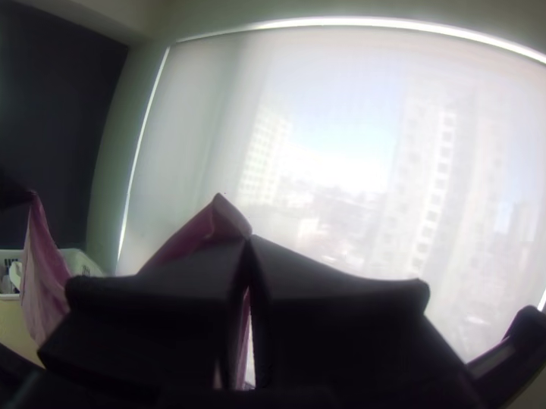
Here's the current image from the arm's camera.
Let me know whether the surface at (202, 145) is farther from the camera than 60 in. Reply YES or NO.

NO

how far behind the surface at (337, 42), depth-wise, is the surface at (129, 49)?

26.2 in

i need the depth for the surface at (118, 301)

1.4 in

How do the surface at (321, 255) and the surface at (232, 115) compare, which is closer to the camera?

the surface at (321, 255)

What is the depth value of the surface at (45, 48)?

35.5 in

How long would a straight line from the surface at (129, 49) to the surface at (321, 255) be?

73.0 in

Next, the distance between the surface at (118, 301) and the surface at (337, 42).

38.2 in

